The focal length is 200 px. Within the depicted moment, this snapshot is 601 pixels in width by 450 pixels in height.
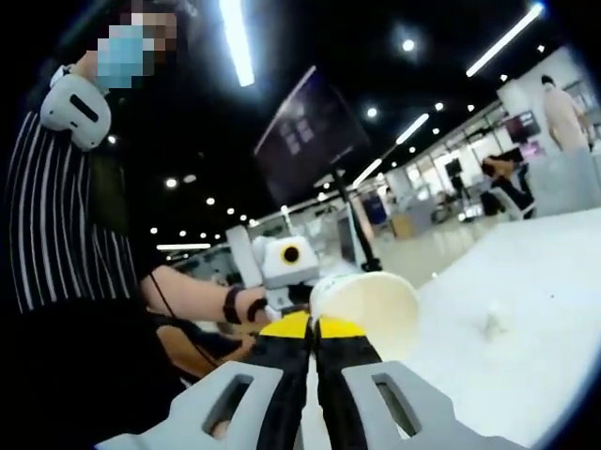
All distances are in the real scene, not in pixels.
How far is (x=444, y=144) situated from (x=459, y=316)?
20.886 ft

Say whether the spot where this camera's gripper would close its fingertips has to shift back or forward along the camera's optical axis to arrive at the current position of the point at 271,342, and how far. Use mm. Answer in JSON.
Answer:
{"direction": "back", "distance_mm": 50}

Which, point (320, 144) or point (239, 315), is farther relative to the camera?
point (320, 144)

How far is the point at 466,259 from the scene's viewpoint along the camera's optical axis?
647 mm

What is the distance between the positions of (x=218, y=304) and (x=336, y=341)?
1.034 feet

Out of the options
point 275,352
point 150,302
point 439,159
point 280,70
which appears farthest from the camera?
point 439,159

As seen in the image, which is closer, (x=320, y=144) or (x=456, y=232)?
(x=320, y=144)

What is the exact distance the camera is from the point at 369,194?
5.87 m

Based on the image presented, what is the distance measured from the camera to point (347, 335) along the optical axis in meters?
0.09

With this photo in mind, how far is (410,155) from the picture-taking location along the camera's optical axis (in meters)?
5.35

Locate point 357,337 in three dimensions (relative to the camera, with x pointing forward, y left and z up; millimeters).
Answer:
(88, -23, -55)

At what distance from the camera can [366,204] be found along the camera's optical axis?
5930 millimetres

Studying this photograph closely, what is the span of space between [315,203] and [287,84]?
4320mm

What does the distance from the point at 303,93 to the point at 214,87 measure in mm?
1879

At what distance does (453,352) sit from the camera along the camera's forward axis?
0.27m

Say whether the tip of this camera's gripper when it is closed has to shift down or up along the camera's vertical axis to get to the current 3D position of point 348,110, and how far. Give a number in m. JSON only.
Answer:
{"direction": "up", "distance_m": 0.391}

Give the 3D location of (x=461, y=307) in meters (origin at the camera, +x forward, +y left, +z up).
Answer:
(0.394, -0.408, -0.217)

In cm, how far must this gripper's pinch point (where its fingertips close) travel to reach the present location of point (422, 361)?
36.3

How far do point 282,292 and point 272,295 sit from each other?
0.049 feet

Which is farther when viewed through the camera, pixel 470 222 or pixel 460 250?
pixel 470 222

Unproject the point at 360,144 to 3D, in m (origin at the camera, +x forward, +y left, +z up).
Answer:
(0.502, -0.134, 0.229)

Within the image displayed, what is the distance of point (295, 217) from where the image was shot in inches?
248.42

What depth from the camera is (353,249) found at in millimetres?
650

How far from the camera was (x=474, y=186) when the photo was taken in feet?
12.39

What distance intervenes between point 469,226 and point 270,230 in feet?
18.80

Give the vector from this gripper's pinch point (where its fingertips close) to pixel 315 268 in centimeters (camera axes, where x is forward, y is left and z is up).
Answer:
(14.2, 0.6, 0.0)

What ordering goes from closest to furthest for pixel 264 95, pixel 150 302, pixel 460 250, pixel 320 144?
1. pixel 150 302
2. pixel 320 144
3. pixel 264 95
4. pixel 460 250
